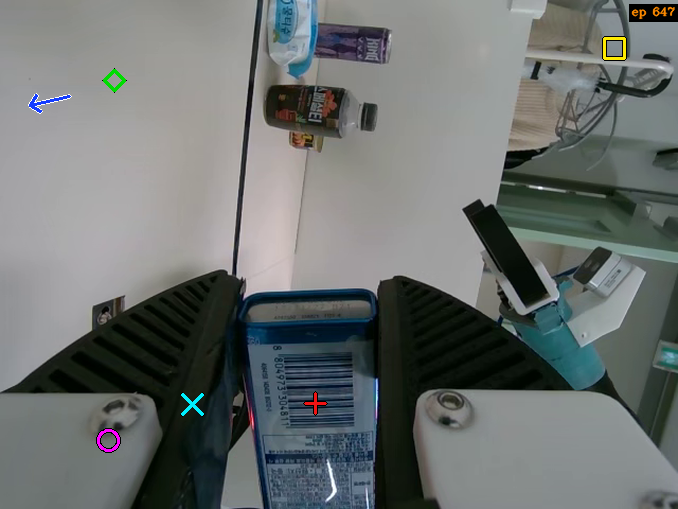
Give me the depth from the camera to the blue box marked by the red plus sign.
11.4 centimeters

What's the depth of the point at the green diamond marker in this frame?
32.4 centimeters

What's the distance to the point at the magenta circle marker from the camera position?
6.1 centimeters

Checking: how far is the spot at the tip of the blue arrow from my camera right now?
26.2 centimeters

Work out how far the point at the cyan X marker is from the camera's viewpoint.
7.6 centimeters

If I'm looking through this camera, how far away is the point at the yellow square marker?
113.9 centimeters

